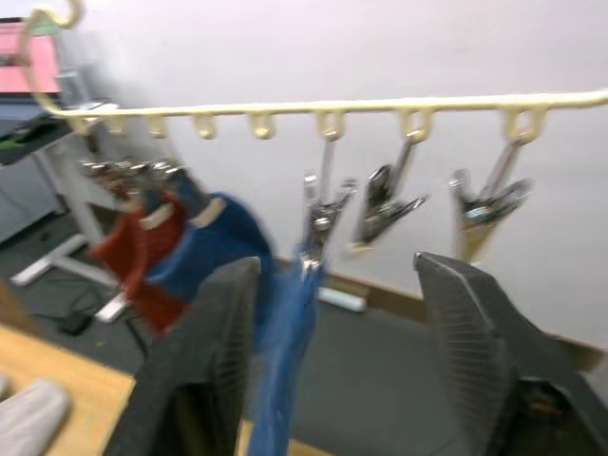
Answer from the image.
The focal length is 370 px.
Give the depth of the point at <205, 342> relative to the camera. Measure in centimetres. 6.6cm, roughly.
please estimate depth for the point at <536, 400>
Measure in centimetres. Approximately 6.0cm.
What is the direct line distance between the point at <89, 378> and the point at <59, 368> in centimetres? Somewhere around 4.0cm.
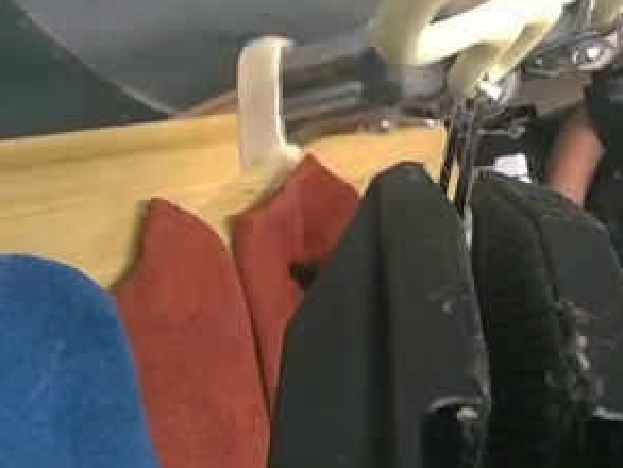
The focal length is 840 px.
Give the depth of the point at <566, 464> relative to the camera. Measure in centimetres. 6.4cm, roughly.
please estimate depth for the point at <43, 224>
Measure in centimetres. Approximately 33.6cm.
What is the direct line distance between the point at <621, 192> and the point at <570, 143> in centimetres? Somewhere around 8.3cm.
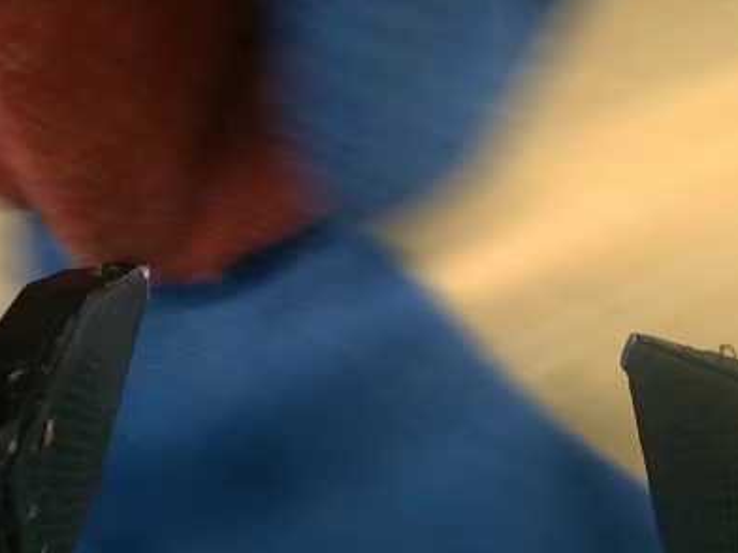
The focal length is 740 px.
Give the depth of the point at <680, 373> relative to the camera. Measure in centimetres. 9.5cm, roughly.
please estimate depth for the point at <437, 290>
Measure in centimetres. Approximately 20.7cm.
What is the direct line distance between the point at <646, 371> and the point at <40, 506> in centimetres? Somewhere around 7.9cm.
